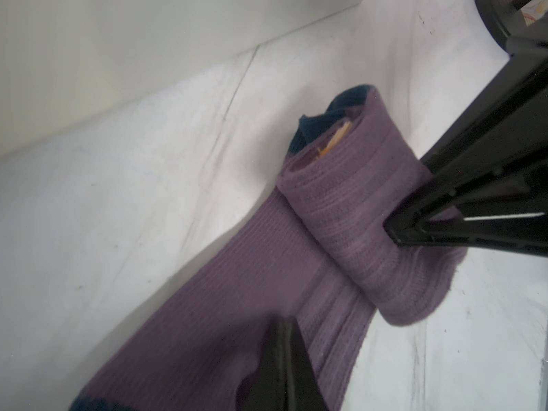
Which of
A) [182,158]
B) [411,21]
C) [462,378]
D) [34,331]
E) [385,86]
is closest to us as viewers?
[34,331]

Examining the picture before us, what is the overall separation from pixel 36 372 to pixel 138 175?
0.064 meters

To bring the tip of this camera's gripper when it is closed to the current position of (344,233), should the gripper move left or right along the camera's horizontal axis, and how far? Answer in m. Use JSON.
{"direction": "right", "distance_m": 0.027}

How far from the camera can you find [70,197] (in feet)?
0.276

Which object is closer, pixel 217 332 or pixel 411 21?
pixel 217 332

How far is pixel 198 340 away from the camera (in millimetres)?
87

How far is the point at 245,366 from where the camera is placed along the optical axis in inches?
3.59

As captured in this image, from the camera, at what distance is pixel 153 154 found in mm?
98

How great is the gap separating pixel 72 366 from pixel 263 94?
13.0 cm

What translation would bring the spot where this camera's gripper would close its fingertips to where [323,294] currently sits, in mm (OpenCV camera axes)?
(20, -9, 15)

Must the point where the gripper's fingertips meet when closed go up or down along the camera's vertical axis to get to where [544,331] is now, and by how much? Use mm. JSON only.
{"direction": "down", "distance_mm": 55}

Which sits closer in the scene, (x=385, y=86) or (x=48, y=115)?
(x=48, y=115)

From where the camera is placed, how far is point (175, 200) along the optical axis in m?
0.097

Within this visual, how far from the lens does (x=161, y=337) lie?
83 mm

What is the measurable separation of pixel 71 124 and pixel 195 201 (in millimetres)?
50

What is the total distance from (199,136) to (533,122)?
12.2 centimetres

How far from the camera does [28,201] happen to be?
0.080m

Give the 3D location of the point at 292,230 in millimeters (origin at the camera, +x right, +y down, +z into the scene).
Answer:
(9, 11, 111)

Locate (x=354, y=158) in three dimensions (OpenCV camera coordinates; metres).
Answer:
(0.032, -0.018, 0.090)

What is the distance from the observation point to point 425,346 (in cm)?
13.5

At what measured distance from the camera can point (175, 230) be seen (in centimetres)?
9.5

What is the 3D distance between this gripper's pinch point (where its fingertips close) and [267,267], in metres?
0.025

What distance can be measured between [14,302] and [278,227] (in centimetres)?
8.9

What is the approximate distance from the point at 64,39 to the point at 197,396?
10.9 cm

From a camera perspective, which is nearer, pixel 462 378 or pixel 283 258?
pixel 283 258

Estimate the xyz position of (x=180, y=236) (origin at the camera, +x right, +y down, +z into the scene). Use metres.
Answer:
(-0.037, 0.012, 0.095)

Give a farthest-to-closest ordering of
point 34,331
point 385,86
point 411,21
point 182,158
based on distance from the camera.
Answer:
point 411,21, point 385,86, point 182,158, point 34,331
